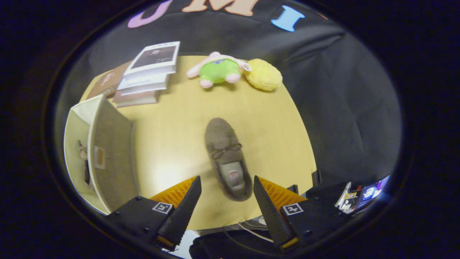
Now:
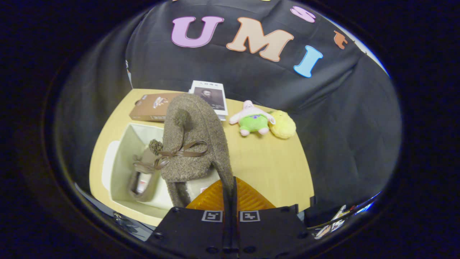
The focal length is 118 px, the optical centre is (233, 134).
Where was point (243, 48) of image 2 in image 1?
[204, 7]
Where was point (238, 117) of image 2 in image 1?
[197, 68]
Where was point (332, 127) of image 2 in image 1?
[328, 85]
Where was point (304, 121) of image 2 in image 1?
[293, 76]
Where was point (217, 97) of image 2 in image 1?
[167, 52]
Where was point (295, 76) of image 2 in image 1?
[275, 30]
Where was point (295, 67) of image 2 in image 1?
[273, 21]
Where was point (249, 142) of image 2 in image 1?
[216, 98]
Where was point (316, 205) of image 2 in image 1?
[320, 182]
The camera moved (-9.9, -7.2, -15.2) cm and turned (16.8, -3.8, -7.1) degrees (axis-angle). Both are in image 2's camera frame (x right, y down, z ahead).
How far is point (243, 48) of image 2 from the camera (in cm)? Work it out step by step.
Match in image 1: (204, 7)
Lens distortion: too large to triangulate
Estimated depth ≈ 54.6 cm
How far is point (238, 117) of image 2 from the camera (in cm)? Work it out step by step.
Match in image 1: (197, 68)
Lens distortion: too large to triangulate
Estimated depth ≈ 57.8 cm
